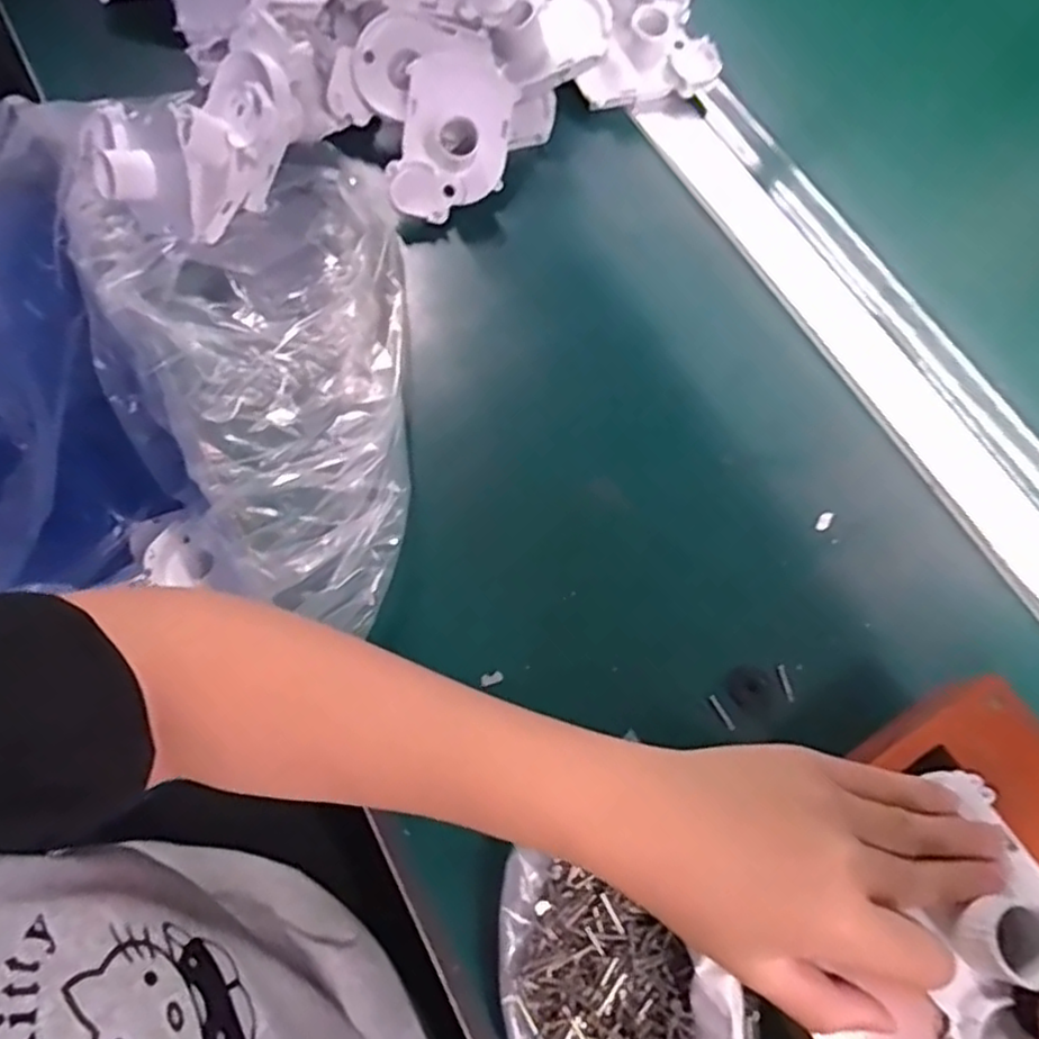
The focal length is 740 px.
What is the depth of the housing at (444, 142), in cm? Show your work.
Edge pixels: (470, 40), (436, 223)
Real span ≈ 11.6 cm
Span in pixels = √((470 − 436)² + (223 − 40)²) = 186 px
Depth = focal length × real span ÷ span in pixels = 740 × 11.6 ÷ 186 = 46.2 cm
